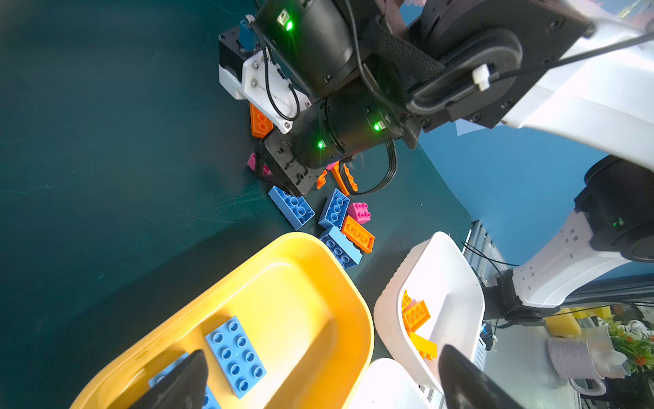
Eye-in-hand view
gap fingertips the orange brick at (x=355, y=232) (cm) ... 29.8
gap fingertips the yellow container at (x=294, y=299) (cm) ... 20.6
gap fingertips the blue brick at (x=239, y=362) (cm) ... 16.5
